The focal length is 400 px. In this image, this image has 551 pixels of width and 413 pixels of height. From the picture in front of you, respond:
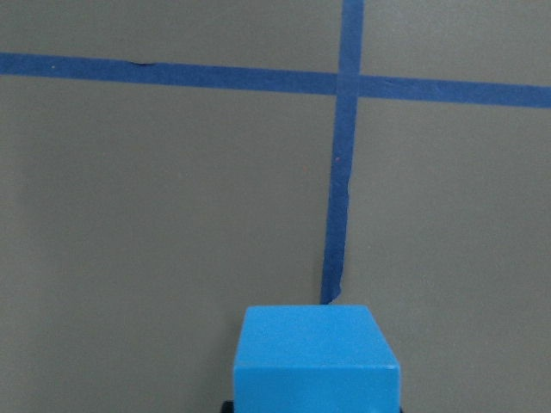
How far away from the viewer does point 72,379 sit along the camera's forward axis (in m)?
0.20

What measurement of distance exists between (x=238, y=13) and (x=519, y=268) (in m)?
0.18

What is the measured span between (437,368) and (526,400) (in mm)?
48

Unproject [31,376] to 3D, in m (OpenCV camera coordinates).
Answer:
(-0.120, 0.084, 0.194)

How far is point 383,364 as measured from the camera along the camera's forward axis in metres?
0.12

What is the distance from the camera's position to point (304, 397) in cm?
11.5

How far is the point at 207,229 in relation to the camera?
7.38 inches

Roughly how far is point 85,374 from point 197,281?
2.87 inches

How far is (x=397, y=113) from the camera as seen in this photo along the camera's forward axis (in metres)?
0.18

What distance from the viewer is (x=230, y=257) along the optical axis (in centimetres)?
18.9

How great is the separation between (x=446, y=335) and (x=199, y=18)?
0.19 m

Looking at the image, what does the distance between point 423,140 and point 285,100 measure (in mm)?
66

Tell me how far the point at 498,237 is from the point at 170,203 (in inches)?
6.14

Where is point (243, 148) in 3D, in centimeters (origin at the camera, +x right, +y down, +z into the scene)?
(-1.5, -2.6, 18.4)

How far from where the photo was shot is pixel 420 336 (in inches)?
7.58

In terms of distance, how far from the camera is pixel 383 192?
0.19m

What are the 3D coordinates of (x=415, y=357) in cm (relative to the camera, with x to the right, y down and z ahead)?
(6.8, 7.4, 19.4)

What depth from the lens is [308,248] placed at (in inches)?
7.41
